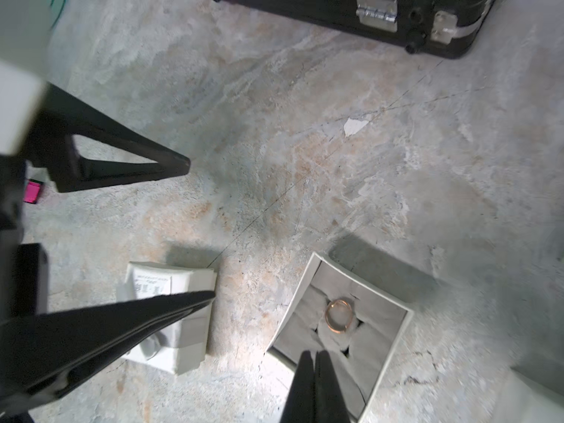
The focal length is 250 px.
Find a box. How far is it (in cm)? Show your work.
Pixel: (382, 315)
Edge pixels: (286, 312), (389, 362)
Span in the image = √((389 − 286)² + (362 − 312)²) = 114 px
True span ≈ 7.3 cm
Distance = focal length × true span ÷ span in the image = 250 × 7.3 ÷ 114 = 16.0 cm
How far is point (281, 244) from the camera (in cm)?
22.0
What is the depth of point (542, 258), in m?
0.162
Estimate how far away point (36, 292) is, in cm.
12.1
